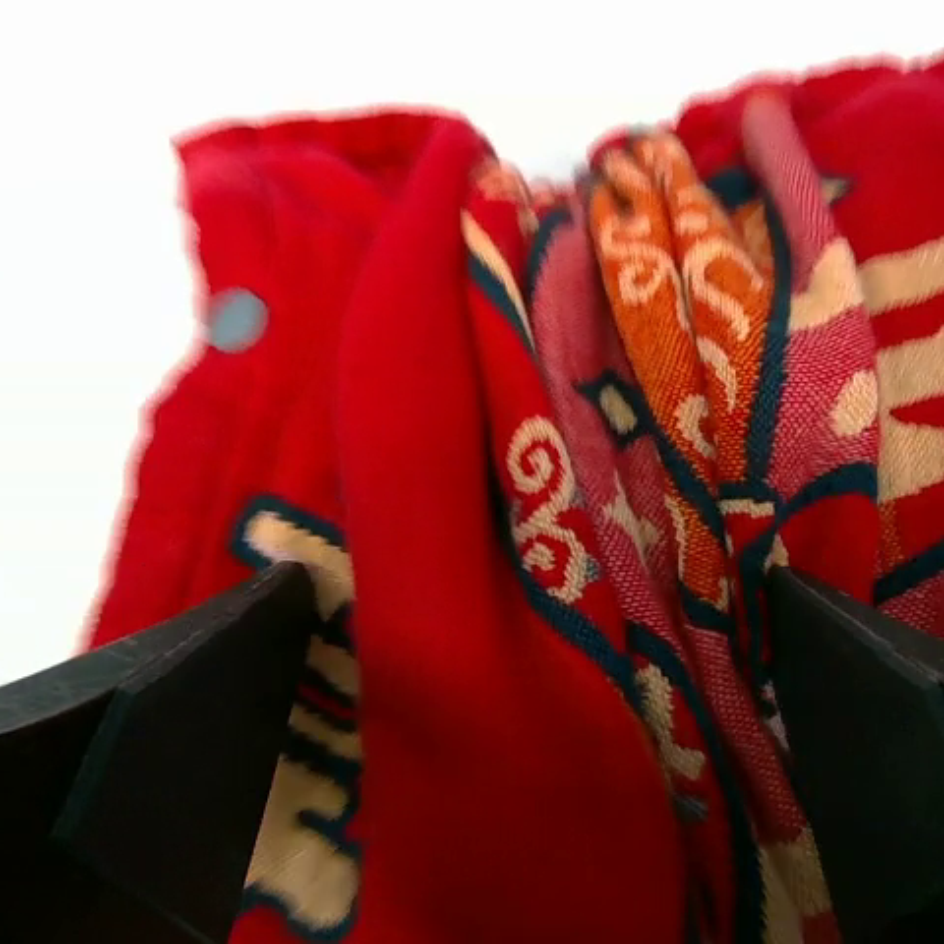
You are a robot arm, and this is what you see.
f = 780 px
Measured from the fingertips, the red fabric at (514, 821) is 45 mm away.
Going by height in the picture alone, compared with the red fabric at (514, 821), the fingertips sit higher.
